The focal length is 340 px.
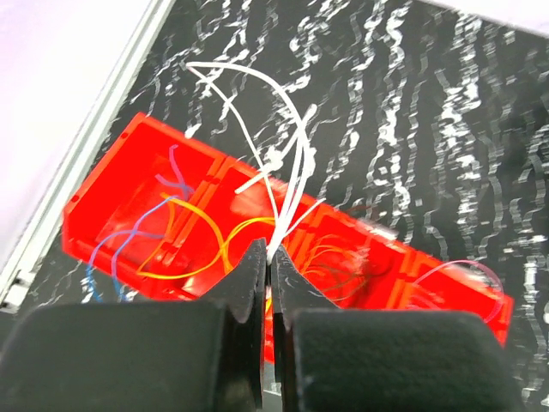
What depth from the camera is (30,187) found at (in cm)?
44.7

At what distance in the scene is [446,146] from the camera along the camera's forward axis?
1.709 feet

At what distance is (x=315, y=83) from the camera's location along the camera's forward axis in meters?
0.53

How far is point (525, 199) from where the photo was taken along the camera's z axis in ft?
1.65

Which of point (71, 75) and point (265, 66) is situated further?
point (265, 66)

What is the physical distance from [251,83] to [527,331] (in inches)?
21.09

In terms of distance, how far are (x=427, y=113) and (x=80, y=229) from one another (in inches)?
20.74

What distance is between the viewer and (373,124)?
20.49 inches

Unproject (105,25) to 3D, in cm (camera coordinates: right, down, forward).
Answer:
(-25.8, -27.8, 50.0)

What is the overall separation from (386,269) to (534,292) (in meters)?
0.24

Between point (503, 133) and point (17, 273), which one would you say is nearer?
point (17, 273)

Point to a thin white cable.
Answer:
(299, 172)

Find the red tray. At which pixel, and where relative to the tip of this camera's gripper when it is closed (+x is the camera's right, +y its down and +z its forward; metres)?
(104,193), offset (-0.201, -0.038, 0.244)

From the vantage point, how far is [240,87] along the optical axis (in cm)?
51.8

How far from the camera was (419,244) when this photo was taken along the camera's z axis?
1.523 ft

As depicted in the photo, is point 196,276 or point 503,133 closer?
point 196,276

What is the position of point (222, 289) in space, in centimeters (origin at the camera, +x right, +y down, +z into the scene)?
(-1.4, 2.2, 9.1)

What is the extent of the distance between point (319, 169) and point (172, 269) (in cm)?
24.8

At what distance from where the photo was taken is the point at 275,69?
0.54 metres
